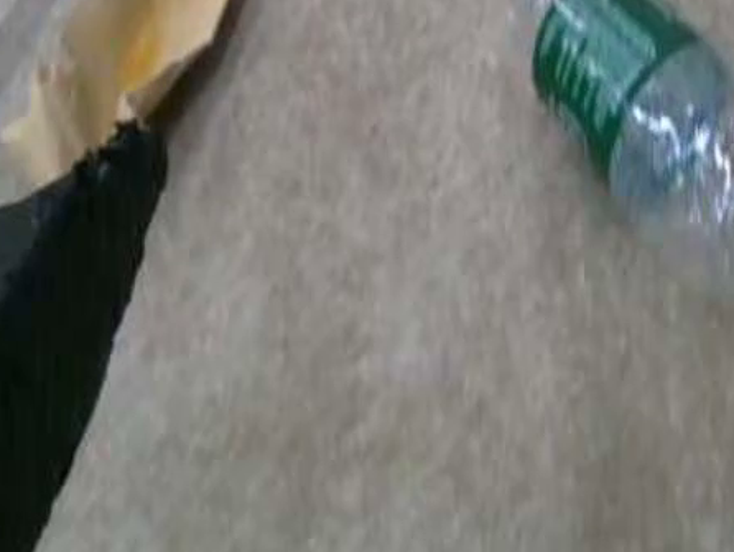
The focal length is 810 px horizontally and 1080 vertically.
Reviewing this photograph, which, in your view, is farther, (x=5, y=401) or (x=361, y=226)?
(x=361, y=226)

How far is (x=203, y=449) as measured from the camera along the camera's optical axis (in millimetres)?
351

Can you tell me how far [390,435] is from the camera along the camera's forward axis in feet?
1.05

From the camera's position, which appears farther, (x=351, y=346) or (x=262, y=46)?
(x=262, y=46)

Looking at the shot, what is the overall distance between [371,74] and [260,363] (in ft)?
0.44

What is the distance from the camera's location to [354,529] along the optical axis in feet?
1.01

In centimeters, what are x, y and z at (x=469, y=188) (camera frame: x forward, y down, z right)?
(36.3, -3.1, 4.8)

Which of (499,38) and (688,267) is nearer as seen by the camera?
(688,267)

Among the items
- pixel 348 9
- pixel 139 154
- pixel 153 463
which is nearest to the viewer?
pixel 139 154

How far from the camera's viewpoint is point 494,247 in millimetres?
344

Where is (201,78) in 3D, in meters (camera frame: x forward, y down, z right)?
(0.470, -0.088, -0.096)

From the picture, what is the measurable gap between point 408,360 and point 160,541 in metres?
0.11

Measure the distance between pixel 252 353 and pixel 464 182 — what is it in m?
0.11

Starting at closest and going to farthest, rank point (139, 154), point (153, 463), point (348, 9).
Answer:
1. point (139, 154)
2. point (153, 463)
3. point (348, 9)

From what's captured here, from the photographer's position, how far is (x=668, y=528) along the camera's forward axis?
26.8cm

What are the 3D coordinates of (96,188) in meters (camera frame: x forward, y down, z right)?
(0.107, -0.009, -0.035)

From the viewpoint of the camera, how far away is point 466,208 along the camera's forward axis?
0.36 m

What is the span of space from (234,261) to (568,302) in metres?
0.16

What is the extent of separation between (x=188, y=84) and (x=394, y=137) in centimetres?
14.4

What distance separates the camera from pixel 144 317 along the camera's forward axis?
0.40 meters

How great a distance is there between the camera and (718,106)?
0.28 metres

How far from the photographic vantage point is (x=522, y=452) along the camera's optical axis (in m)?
0.30
